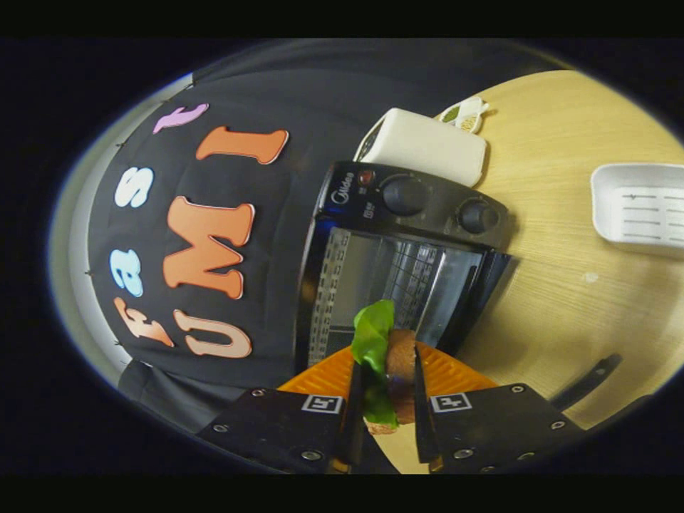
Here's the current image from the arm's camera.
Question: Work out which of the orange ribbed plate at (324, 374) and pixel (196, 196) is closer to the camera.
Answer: The orange ribbed plate at (324, 374)

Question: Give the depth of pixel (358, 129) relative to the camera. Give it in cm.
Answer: ~54.2 cm

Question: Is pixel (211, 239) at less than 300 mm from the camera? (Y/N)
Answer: N

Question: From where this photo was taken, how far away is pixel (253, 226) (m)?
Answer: ~0.576 m

